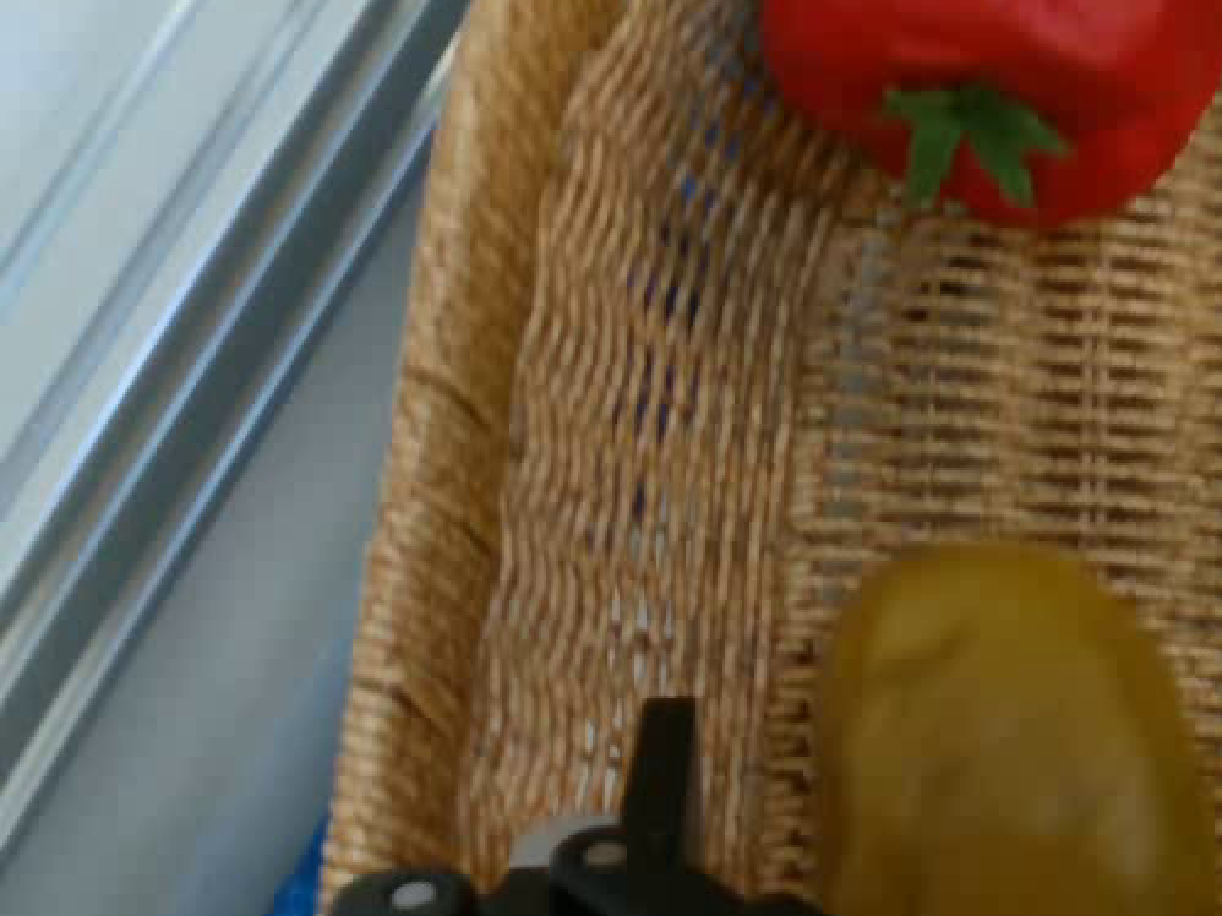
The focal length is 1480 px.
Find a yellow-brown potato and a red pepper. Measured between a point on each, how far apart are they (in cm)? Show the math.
Yellow-brown potato: at (1017, 755), depth ≈ 18.2 cm
Red pepper: at (1002, 30), depth ≈ 21.0 cm
Difference across the image ≈ 9.7 cm
Depth difference = 21.0 - 18.2 = 2.8 cm
Total distance = √(difference across the image² + depth difference²) = √(9.7² + 2.8²) = 10.1 cm
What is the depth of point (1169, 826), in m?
0.179
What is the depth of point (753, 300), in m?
0.260
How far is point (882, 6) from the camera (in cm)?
21.4
